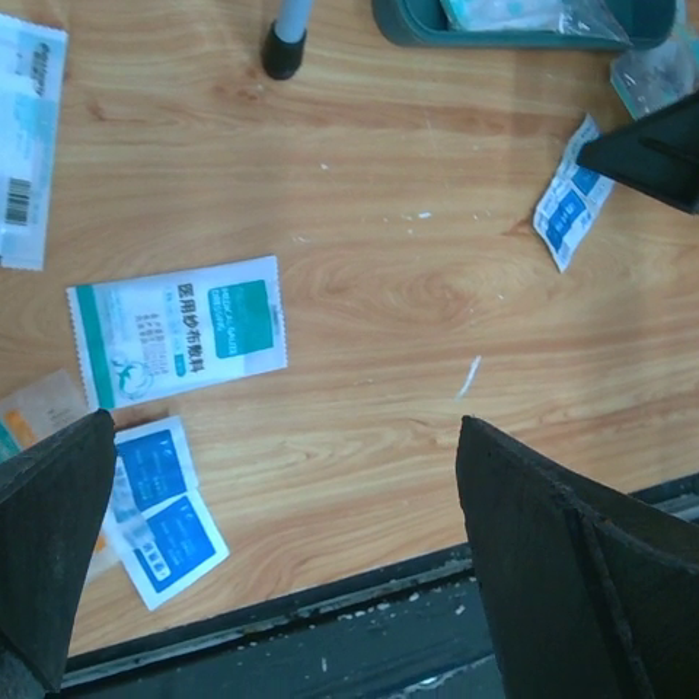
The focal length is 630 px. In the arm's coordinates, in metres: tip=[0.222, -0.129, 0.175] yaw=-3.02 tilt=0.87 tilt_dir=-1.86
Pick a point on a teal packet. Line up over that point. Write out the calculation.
Teal packet: at (179, 331)
Spot straight below the gripper: (131, 355)
Gap right in the image ~ 0.023 m
Gap up in the image ~ 0.010 m
Image right, in the arm's axes = (cos(yaw), sin(yaw)) = (cos(-3.02), sin(-3.02)) = (-0.993, -0.121)
Image up, in the arm's axes = (-sin(yaw), cos(yaw)) = (0.121, -0.993)
Move = gap right * image right + gap up * image up = 0.023 * (-0.993, -0.121) + 0.010 * (0.121, -0.993) = (-0.022, -0.013) m
Goal = tip + move = (0.222, -0.129) + (-0.022, -0.013) = (0.200, -0.142) m
Length of the move = sqrt((-0.022)**2 + (-0.013)**2) = 0.026 m
Lined up before moving (within 0.02 m)? 0.026 >= 0.02, so no
